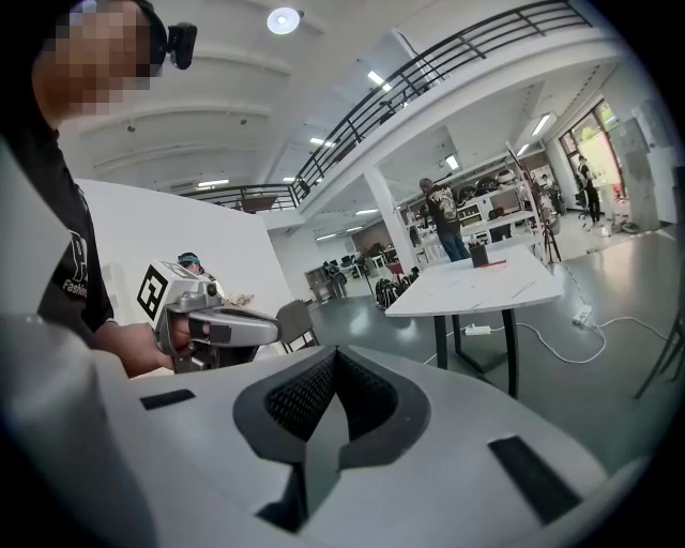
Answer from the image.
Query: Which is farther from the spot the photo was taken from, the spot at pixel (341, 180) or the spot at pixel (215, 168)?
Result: spot at pixel (215, 168)
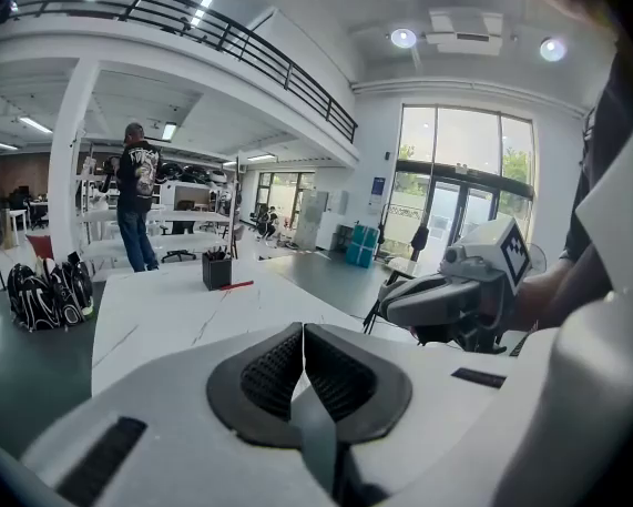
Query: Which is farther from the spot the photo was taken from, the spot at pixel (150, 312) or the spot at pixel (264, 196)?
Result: spot at pixel (264, 196)
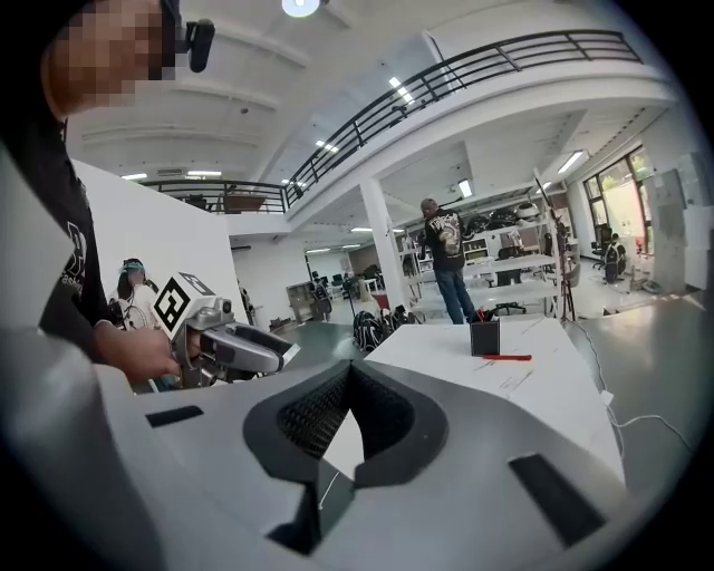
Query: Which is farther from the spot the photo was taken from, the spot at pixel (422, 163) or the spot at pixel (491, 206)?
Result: spot at pixel (422, 163)
